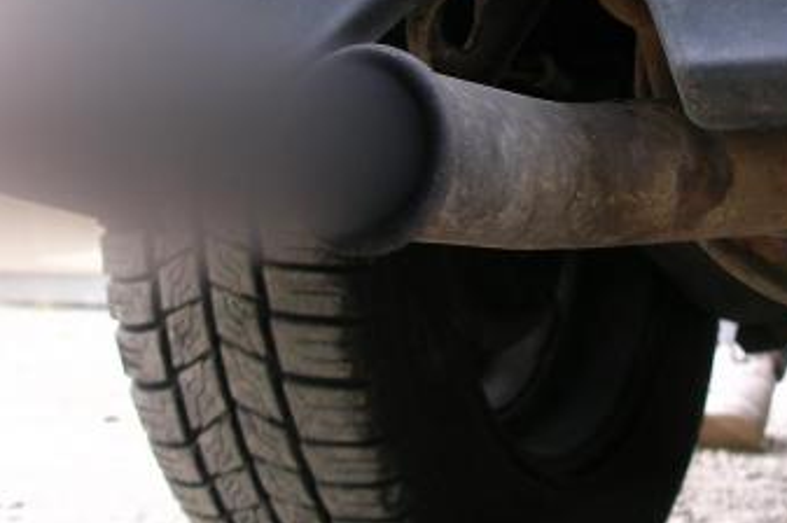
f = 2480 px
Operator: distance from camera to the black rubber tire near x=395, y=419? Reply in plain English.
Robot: The distance from the camera to the black rubber tire near x=395, y=419 is 1.69 m.
